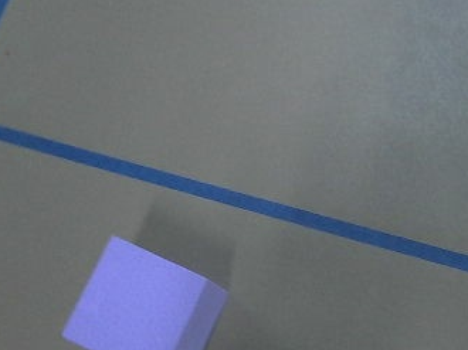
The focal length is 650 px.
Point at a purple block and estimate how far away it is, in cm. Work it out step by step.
Location: (146, 312)
Edges: (87, 285), (206, 342)
Size in the image = √((206 - 87)² + (342 - 285)²) = 132 px
Real size ≈ 7.8 cm
Depth = focal length × real size / size in the image = 650 × 7.8 / 132 = 38.4 cm
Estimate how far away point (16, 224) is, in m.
0.432
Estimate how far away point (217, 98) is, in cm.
44.8
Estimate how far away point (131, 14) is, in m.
0.466
